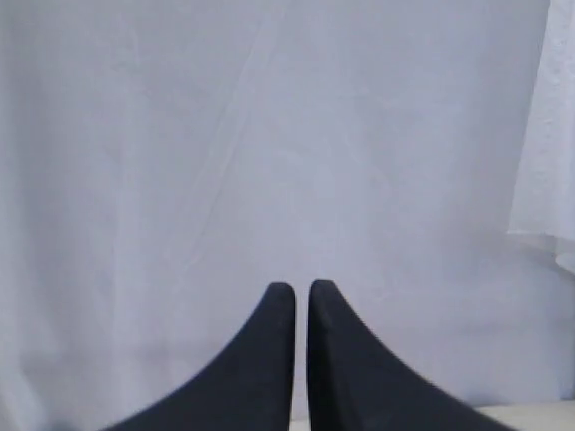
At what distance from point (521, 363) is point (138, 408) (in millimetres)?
541

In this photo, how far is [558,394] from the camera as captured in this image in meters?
0.719

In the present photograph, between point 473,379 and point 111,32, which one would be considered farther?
point 473,379

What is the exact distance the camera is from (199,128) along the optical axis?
628 mm

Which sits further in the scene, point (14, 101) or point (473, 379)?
point (473, 379)

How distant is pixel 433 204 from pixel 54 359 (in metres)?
0.558

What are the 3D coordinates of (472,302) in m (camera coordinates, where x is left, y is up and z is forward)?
(-0.256, -0.120, 0.694)

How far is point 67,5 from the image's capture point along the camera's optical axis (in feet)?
1.933

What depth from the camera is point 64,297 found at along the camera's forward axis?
674 mm

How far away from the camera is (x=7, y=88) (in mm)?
612

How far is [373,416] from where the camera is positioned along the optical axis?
0.065 meters

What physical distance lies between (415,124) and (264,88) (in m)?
0.201

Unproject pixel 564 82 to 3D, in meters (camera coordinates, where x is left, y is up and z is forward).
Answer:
(-0.336, 0.161, 0.602)

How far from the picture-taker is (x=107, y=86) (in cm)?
61.3

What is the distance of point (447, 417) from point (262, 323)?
1.64 inches

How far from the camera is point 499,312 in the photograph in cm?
69.7

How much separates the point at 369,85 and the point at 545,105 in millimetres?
219

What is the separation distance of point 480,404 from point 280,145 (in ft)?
1.521

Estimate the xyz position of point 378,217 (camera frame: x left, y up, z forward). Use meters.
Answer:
(-0.123, -0.002, 0.664)

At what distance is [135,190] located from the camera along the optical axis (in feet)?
2.111
